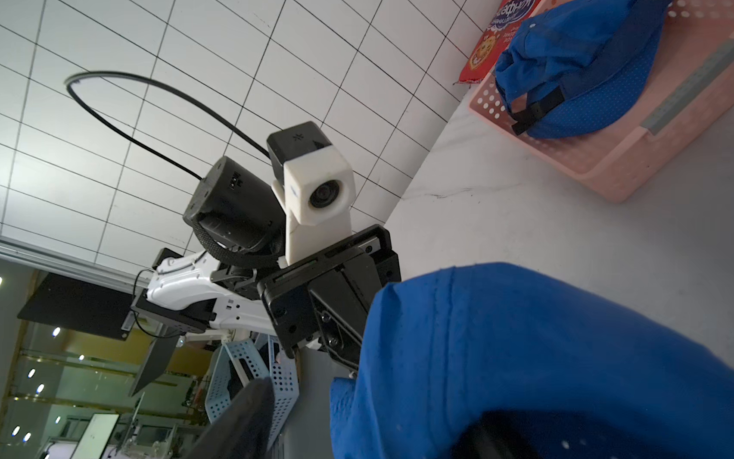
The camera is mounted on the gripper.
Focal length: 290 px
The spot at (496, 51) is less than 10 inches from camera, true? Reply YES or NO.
NO
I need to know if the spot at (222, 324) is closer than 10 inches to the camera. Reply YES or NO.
NO
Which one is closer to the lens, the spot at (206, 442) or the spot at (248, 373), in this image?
the spot at (206, 442)
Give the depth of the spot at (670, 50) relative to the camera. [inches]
about 14.0 inches
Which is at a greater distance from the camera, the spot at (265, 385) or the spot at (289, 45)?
the spot at (289, 45)
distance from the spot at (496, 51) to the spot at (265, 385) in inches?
about 27.4 inches
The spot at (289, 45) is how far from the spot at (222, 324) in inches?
about 20.9 inches
